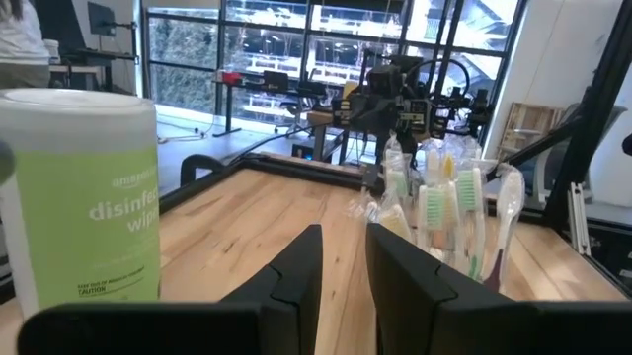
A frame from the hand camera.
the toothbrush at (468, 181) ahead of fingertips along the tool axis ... 0.118 m.
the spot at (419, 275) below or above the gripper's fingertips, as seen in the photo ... Below.
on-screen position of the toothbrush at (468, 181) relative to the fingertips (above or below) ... Above.
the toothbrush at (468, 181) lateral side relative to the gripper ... Right.
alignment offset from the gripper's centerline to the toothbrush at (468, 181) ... Right 0.097 m; down 0.023 m.
